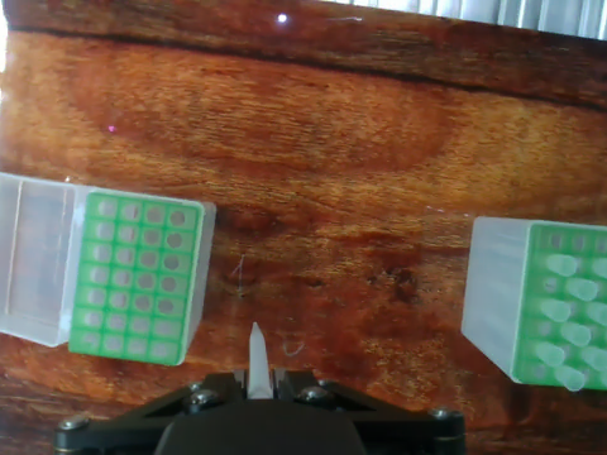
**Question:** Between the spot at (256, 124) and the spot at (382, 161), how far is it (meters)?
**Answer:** 0.092 metres

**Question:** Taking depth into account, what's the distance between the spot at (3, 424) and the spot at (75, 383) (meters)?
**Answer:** 0.063 metres

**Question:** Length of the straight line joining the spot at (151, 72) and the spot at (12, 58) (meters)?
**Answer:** 0.099 metres

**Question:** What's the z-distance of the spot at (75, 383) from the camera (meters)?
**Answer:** 0.417 metres

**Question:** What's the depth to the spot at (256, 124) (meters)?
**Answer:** 0.398 metres

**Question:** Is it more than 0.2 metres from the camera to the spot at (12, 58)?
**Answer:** yes

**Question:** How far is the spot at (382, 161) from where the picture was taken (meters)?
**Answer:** 0.404 metres

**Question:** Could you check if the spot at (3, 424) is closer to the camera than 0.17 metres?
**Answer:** no

